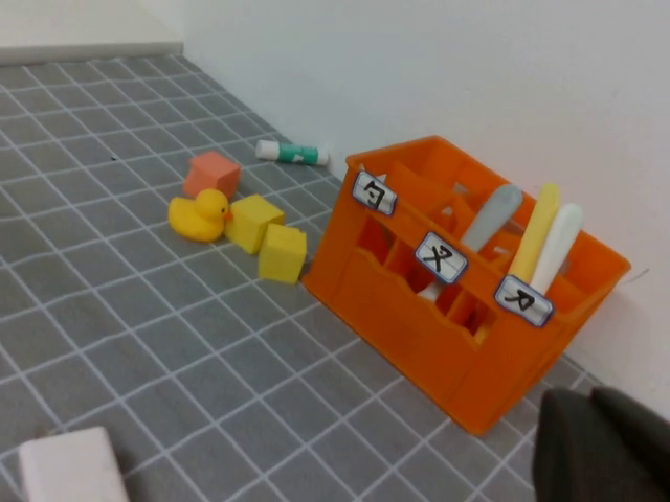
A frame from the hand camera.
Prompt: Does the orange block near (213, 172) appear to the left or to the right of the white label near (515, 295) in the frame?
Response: left

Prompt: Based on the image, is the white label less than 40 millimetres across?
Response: Yes.

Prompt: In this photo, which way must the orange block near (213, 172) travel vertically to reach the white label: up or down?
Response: down

